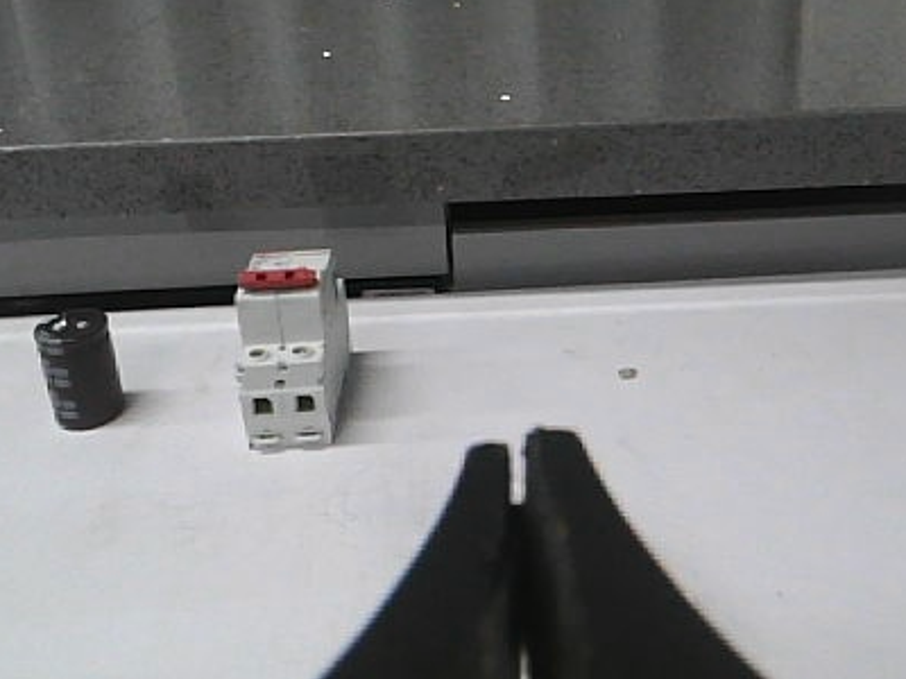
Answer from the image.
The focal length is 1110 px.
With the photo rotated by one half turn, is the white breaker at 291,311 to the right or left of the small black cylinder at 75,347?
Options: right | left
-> left
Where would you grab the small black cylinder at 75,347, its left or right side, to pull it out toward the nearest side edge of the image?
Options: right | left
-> left
